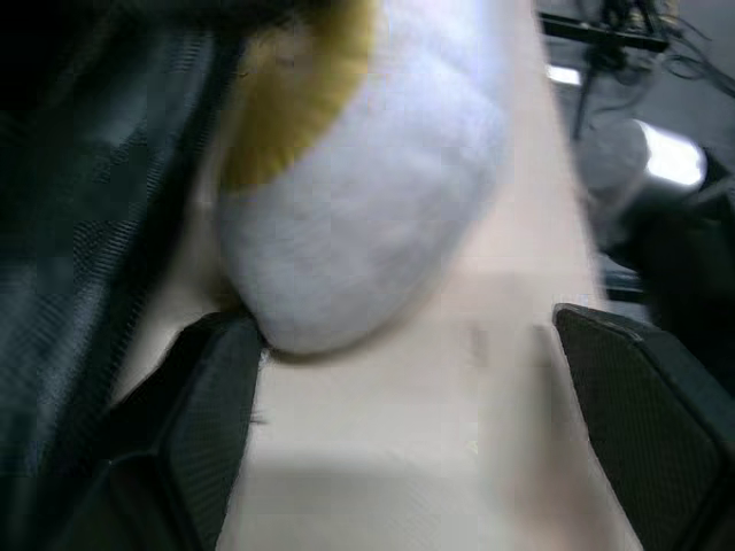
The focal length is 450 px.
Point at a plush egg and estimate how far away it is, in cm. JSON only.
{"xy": [368, 195], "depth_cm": 7.2}
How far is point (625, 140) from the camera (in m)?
0.303
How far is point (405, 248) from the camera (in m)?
0.077
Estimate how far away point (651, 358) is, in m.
0.069
